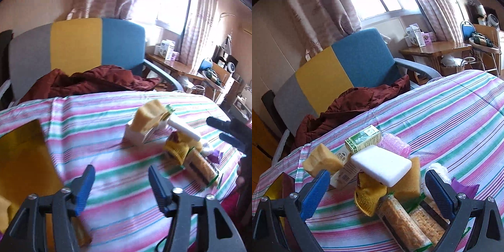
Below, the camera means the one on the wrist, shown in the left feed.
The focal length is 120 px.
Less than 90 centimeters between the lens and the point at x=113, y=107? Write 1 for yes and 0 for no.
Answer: 1
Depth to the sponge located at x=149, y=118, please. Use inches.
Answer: 8.7 inches
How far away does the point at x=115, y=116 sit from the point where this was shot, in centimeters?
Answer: 35.6 centimeters
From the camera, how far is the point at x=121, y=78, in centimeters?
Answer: 54.3 centimeters
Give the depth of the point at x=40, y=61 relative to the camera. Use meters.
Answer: 0.602 meters
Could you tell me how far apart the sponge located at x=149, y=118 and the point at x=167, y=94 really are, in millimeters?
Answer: 373 millimeters
